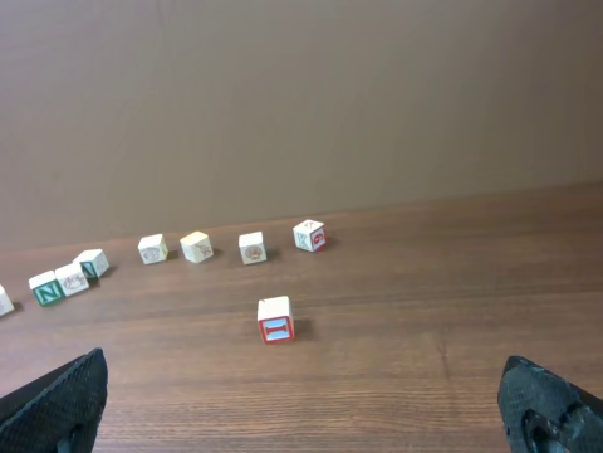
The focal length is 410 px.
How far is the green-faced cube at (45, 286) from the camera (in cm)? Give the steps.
Physical span ≈ 3.9 cm
Opposite edges: (39, 274), (52, 301)
Span in the image = √((52 - 39)² + (301 - 274)²) = 30 px
Depth = focal length · physical span / span in the image = 410 · 3.9 / 30 = 53.3 cm
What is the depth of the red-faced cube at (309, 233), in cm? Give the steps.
Physical span ≈ 3.9 cm
Opposite edges: (307, 220), (312, 250)
Span in the image = √((312 - 307)² + (250 - 220)²) = 30 px
Depth = focal length · physical span / span in the image = 410 · 3.9 / 30 = 53.3 cm
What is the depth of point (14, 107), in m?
0.588
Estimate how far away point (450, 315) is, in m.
0.377
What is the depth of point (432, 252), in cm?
47.7
